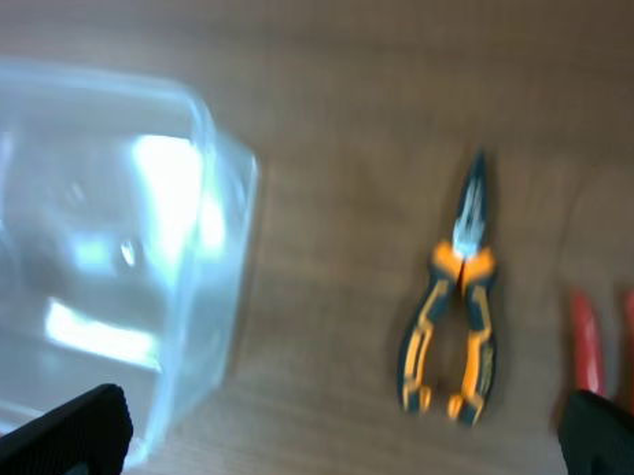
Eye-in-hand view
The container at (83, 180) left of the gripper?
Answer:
yes
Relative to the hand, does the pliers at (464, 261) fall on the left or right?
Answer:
right
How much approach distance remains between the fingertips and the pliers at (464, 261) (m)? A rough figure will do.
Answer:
about 0.18 meters
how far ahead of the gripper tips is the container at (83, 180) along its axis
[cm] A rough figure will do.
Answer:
about 26 centimeters
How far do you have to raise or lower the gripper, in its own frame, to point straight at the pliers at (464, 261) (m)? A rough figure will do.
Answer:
down 0.06 meters
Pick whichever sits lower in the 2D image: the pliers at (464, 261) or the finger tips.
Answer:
the finger tips
